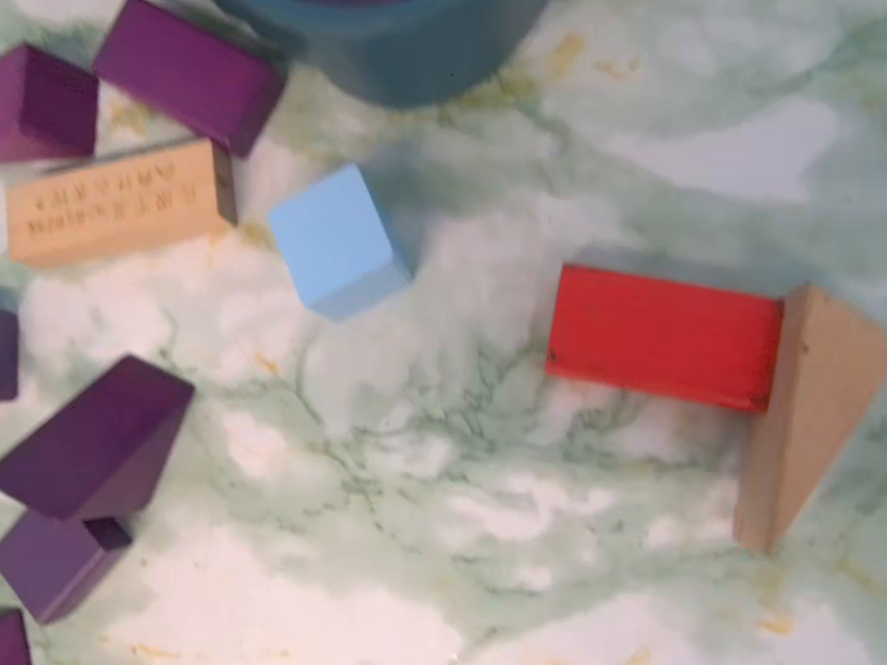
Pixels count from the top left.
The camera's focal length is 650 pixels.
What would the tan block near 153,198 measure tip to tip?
Looks like 7.8 cm.

